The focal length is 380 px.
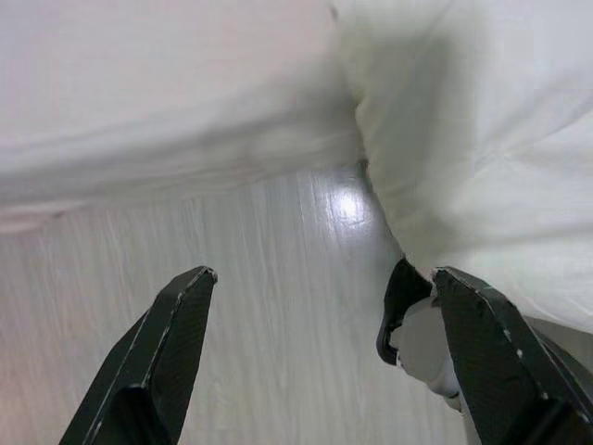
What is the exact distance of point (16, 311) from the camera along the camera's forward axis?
76.8cm

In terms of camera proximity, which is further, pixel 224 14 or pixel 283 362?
pixel 283 362

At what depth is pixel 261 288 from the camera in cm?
66.4

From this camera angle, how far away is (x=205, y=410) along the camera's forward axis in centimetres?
71.3

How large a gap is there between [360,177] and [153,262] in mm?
398

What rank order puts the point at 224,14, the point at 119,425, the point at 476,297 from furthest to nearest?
the point at 224,14 > the point at 476,297 > the point at 119,425

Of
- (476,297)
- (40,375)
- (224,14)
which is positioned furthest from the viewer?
(40,375)

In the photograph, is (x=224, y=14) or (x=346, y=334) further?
(x=346, y=334)

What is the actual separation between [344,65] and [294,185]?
410 millimetres

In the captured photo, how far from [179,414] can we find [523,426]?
68 mm

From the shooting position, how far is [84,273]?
0.712 meters

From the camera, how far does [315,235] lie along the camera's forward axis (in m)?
0.634

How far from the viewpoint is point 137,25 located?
0.734 ft

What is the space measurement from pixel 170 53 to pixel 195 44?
18 millimetres

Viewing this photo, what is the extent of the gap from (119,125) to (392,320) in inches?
16.40

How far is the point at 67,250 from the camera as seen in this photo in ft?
2.360

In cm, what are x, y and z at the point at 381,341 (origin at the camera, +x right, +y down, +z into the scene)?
(11.9, 17.2, 54.4)

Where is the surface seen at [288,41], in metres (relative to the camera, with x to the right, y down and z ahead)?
(-0.006, -0.102, 0.211)

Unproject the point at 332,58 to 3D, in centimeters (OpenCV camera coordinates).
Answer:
(1.9, -9.4, 21.6)

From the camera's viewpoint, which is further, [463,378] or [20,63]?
[20,63]

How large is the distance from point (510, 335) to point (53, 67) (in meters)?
0.289

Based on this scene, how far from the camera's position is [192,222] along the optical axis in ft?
2.173

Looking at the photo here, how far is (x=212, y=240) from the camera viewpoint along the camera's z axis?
66.3cm
